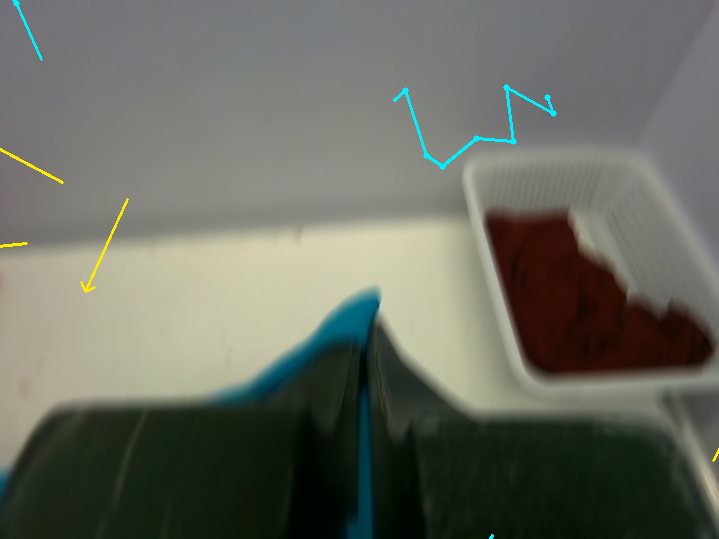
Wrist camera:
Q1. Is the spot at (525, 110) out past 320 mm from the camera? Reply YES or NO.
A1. YES

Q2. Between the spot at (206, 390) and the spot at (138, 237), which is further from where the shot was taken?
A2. the spot at (138, 237)

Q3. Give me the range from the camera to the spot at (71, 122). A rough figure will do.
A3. ~552 mm

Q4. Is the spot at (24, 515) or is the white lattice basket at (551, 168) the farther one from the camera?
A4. the white lattice basket at (551, 168)

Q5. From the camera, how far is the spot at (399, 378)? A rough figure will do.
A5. ~93 mm

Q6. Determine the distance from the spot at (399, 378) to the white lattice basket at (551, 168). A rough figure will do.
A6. ~625 mm

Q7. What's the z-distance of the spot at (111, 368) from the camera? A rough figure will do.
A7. ~579 mm

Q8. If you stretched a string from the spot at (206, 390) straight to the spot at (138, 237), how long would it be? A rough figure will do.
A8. ~305 mm

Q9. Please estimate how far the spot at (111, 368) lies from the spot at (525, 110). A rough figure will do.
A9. ~642 mm

